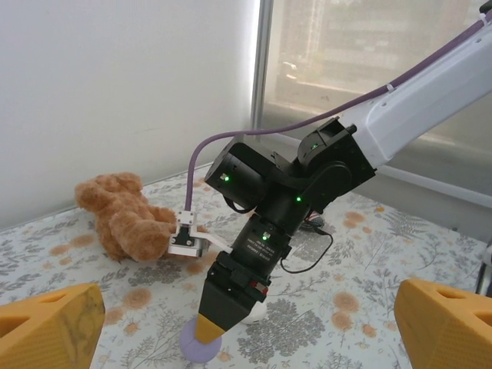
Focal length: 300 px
Query: Would the teddy bear survive a crop that discards the right half of the image?
Result: yes
Query: Ranked by vertical place in the image, with rank 1 nearest the top edge, which of the purple disc or the teddy bear has the higher-numbered rank?
Result: the purple disc
